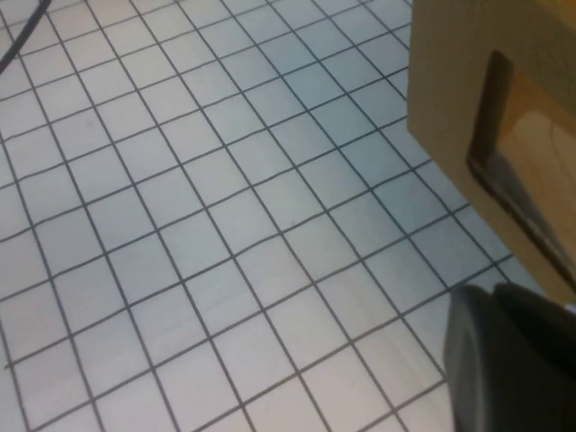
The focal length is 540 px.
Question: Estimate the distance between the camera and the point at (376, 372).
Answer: 0.353 meters

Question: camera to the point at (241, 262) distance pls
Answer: 0.397 meters

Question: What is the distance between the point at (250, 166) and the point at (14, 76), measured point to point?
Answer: 0.243 meters

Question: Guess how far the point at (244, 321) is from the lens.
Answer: 0.371 meters

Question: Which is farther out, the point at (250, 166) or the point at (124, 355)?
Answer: the point at (250, 166)

